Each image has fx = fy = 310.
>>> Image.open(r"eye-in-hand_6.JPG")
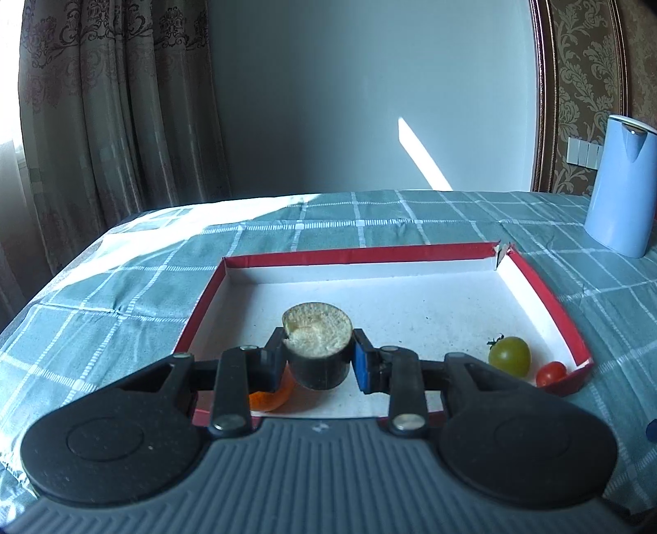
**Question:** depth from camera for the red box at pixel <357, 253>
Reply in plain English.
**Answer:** Estimated at 31.6 cm.

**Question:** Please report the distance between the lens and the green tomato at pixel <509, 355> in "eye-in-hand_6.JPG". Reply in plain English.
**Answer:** It's roughly 18.0 cm from the lens.

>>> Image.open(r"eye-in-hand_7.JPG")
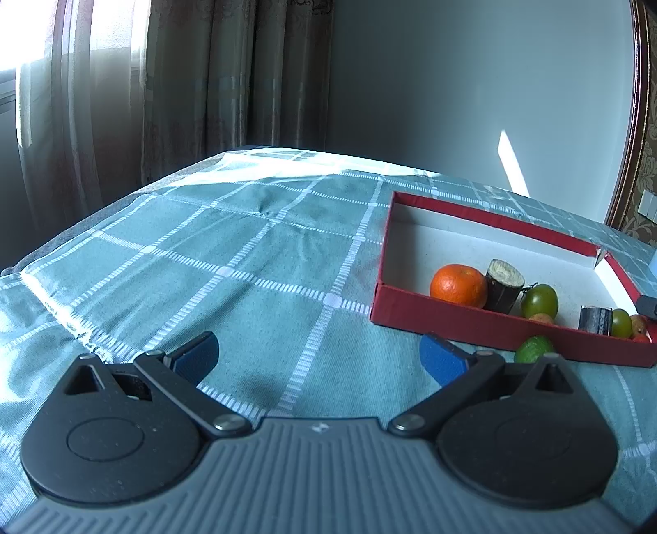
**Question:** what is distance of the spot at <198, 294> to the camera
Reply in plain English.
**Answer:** I'd estimate 21.2 cm.

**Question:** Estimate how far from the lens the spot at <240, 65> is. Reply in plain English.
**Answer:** 71.8 cm.

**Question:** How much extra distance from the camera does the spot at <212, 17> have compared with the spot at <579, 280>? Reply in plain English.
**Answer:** By about 33.5 cm.

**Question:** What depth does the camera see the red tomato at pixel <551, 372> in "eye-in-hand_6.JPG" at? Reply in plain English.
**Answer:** Roughly 16.1 cm.

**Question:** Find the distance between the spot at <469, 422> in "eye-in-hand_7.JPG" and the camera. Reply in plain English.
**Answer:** It's about 5.5 cm away.

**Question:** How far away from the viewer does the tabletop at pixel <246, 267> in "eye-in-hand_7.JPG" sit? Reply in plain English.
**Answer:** Roughly 24.9 cm from the viewpoint.

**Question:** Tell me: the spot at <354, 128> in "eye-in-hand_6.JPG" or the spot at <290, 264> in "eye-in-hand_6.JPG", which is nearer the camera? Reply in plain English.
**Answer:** The spot at <290, 264> in "eye-in-hand_6.JPG", I think.

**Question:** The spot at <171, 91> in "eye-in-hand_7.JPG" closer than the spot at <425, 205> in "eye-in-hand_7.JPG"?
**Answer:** no

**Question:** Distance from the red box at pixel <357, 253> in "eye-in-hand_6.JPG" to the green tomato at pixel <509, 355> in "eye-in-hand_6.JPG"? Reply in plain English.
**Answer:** Around 18.2 cm.

